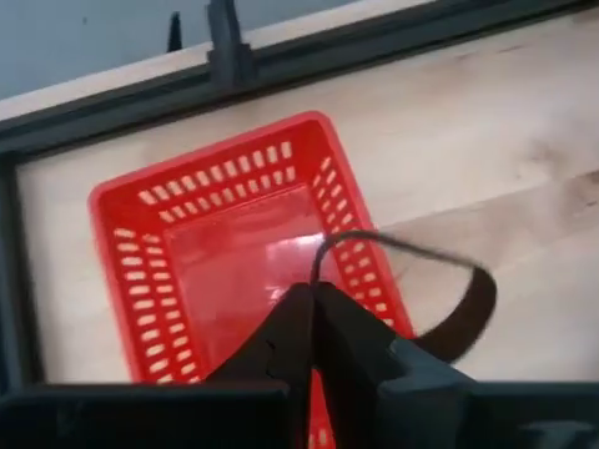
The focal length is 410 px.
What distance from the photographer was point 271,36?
0.783 ft

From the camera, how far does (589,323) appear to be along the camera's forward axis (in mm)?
217

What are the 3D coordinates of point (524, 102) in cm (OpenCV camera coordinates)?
(13.1, -7.1, 24.1)

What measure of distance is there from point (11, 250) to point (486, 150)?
273 mm

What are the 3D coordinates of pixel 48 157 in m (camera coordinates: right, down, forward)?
(-0.155, -0.041, 0.239)

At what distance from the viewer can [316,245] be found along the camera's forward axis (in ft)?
0.733

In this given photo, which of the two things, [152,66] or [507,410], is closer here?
[507,410]

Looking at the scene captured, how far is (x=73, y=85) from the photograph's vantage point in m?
0.231

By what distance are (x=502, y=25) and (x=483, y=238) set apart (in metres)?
0.131

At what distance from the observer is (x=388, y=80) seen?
24.5 cm

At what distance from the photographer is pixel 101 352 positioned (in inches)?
8.55

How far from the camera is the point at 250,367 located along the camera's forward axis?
0.061 m

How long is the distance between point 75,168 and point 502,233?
0.821 feet

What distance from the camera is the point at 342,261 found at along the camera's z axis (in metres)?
0.210

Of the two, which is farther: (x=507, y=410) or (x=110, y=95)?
(x=110, y=95)

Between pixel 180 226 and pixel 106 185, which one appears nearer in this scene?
pixel 106 185

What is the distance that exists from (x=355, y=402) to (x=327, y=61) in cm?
20.6

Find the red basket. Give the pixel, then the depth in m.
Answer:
[232,262], 0.222 m
